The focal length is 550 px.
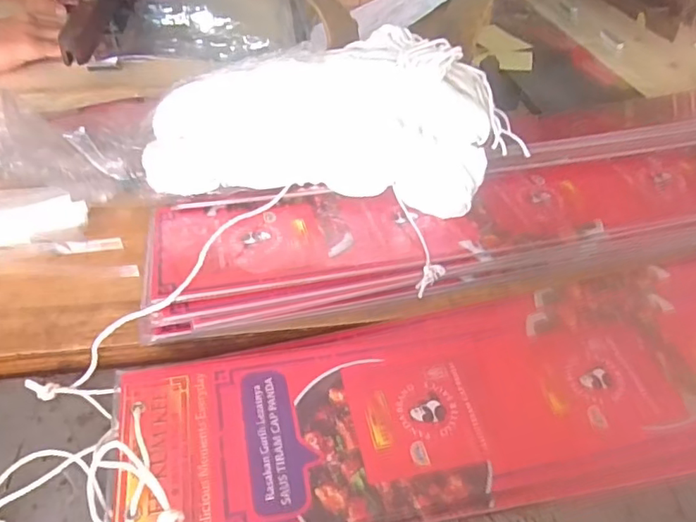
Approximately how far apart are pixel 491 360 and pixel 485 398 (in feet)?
0.09

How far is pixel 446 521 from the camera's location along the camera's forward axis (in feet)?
0.92

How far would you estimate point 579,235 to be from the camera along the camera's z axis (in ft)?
1.25

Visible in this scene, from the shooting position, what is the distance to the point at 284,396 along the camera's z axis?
0.31 metres

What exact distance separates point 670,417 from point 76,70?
677 millimetres

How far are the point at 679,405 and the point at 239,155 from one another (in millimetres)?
331

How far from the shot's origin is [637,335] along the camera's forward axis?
1.177 ft

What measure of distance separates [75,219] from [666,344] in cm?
42.6

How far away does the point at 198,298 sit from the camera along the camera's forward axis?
1.074 ft

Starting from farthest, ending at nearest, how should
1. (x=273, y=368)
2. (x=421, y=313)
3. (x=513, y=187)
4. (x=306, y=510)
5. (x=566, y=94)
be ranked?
(x=566, y=94), (x=513, y=187), (x=421, y=313), (x=273, y=368), (x=306, y=510)

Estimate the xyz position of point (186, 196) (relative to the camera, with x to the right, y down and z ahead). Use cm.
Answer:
(-11.7, -4.7, 39.7)

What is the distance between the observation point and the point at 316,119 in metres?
0.40

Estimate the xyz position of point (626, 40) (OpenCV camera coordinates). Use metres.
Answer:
(0.372, -0.294, 0.733)

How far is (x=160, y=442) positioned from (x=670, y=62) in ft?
2.40

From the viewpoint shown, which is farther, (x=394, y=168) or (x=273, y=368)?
(x=394, y=168)

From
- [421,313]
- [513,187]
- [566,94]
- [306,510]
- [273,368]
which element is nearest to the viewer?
[306,510]

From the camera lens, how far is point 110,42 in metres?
0.70

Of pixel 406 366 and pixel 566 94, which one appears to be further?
pixel 566 94

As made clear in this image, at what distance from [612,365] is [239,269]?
240 mm

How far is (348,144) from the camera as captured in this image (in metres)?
0.40

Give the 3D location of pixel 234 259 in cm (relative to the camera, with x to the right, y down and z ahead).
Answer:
(-7.3, -0.1, 35.4)

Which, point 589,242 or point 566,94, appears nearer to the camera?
point 589,242

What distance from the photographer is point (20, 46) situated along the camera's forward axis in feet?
2.00
